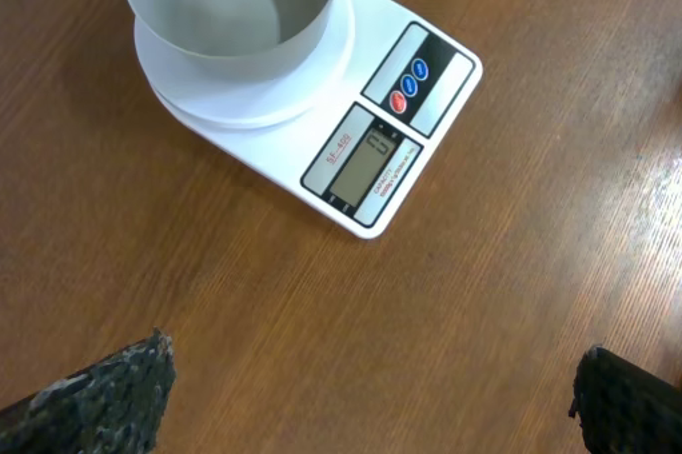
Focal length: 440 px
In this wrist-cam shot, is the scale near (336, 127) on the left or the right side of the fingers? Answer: left
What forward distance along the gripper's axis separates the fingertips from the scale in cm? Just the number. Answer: 21.2
